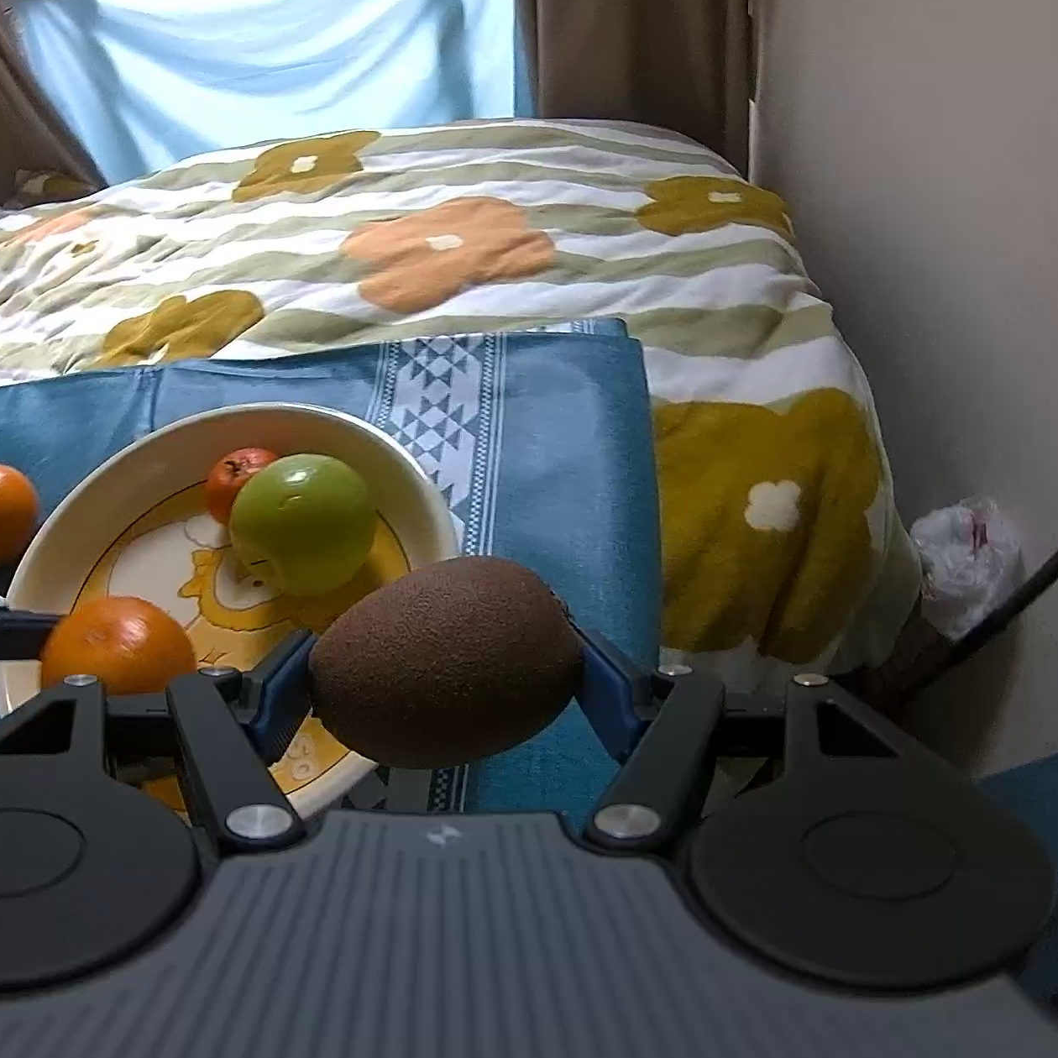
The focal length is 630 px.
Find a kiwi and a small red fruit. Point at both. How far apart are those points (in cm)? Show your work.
Kiwi: at (453, 663), depth ≈ 11.7 cm
Small red fruit: at (215, 493), depth ≈ 26.1 cm
Gap in the image plane ≈ 10.6 cm
Depth gap = 26.1 - 11.7 = 14.4 cm
Total distance = sqrt(gap in the image plane^2 + depth gap^2) = sqrt(10.6^2 + 14.4^2) = 17.9 cm
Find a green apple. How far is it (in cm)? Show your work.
Location: (304, 519)
Edge pixels: (266, 582), (343, 462)
Size in pixels = sqrt((343 - 266)^2 + (582 - 462)^2) = 143 px
Physical size ≈ 5.4 cm
Depth = focal length * physical size / size in pixels = 630 * 5.4 / 143 = 23.8 cm
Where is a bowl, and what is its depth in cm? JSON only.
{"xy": [136, 531], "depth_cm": 28.2}
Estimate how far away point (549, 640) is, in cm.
12.5
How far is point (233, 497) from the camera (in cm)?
25.8
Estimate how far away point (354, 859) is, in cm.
5.0
